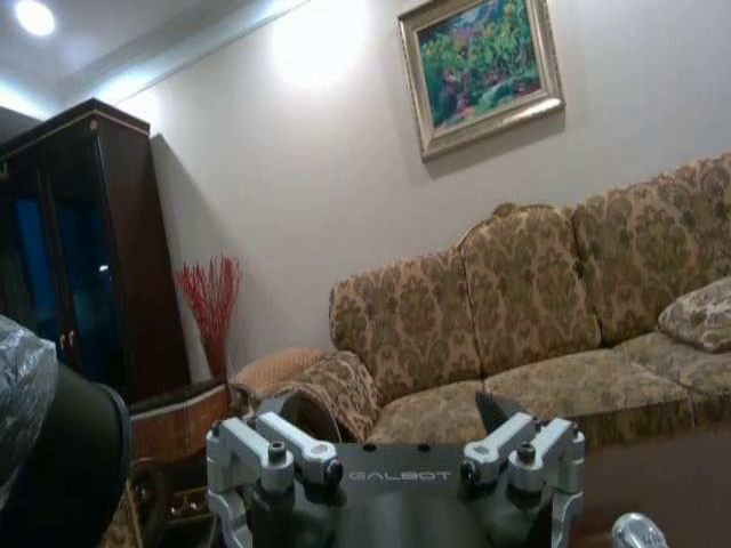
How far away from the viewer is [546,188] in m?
2.032

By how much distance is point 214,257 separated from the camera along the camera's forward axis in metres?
2.490

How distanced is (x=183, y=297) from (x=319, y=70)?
1458 millimetres

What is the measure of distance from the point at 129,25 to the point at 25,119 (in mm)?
884

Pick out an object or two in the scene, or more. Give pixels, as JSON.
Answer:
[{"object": "silvery can", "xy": [635, 532]}]

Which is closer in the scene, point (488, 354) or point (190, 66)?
point (488, 354)

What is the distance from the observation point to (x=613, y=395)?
113.6cm

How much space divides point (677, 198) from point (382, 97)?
151.8 centimetres

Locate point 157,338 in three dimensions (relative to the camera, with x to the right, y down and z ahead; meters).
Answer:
(-1.327, 0.272, 2.331)

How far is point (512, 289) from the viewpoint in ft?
5.816

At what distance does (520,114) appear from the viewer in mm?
2046

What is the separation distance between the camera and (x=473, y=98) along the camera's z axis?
2129mm

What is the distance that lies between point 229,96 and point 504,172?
1.792 meters

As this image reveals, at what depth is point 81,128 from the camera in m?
2.180

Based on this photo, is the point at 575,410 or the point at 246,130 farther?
the point at 246,130

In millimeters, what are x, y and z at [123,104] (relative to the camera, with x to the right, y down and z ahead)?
(-1752, -952, 2655)

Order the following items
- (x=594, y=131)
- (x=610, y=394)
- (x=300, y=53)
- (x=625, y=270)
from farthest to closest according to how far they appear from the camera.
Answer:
(x=300, y=53) > (x=594, y=131) > (x=625, y=270) > (x=610, y=394)

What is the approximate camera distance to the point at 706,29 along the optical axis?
6.086 ft
